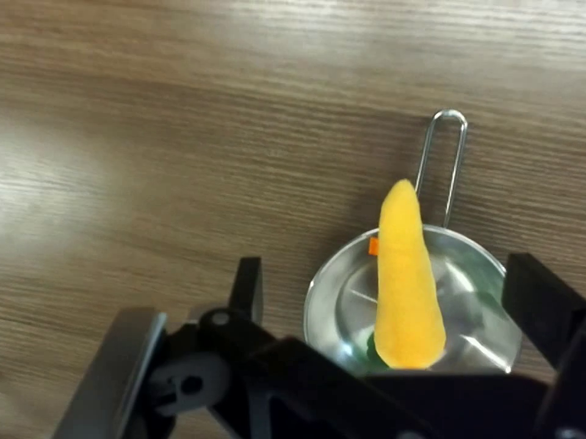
point (362, 263) distance from viewpoint: 30.5 cm
the silver pan at pixel (466, 292) depth (from camera): 29.5 cm
straight-line distance the silver pan at pixel (466, 292) to point (133, 367): 24.9 cm
depth to point (57, 342): 37.5 cm
further back: point (133, 367) or point (372, 122): Point (372, 122)
sensor-to-point (397, 398) distance: 8.6 cm
